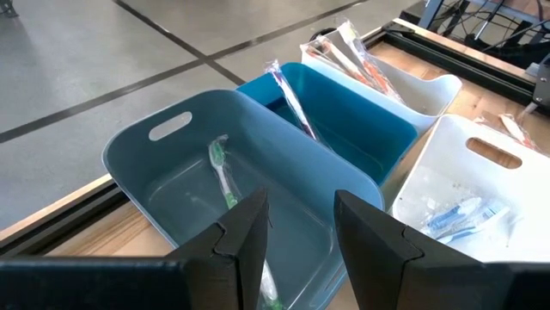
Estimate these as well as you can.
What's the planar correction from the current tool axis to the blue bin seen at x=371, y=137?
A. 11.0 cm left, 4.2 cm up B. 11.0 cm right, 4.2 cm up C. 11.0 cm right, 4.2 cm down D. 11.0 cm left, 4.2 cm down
C

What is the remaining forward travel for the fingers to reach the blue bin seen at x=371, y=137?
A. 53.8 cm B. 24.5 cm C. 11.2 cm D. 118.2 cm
B

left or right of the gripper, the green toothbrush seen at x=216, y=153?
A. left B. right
A

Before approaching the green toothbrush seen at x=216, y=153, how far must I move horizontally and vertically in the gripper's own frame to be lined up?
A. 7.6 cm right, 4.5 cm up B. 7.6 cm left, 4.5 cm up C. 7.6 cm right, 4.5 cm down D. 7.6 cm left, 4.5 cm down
D

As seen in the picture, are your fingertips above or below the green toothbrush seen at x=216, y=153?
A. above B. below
B

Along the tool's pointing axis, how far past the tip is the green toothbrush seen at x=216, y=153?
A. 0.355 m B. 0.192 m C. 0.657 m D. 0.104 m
B

